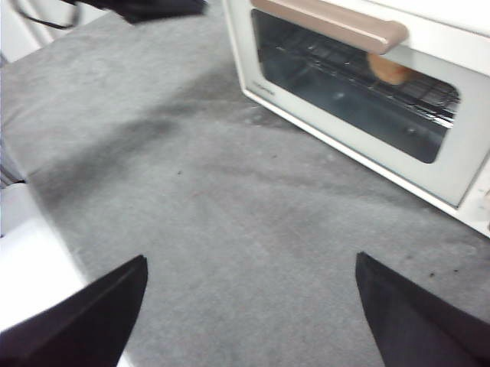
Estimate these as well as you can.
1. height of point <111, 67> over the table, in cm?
0.0 centimetres.
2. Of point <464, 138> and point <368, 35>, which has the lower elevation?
Point <464, 138>.
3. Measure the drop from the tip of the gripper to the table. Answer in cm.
21.8 centimetres.
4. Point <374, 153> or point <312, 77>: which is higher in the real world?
Point <312, 77>.
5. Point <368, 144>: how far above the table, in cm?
4.9 centimetres.
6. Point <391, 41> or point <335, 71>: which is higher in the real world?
Point <391, 41>.
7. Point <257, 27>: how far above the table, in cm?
12.2 centimetres.
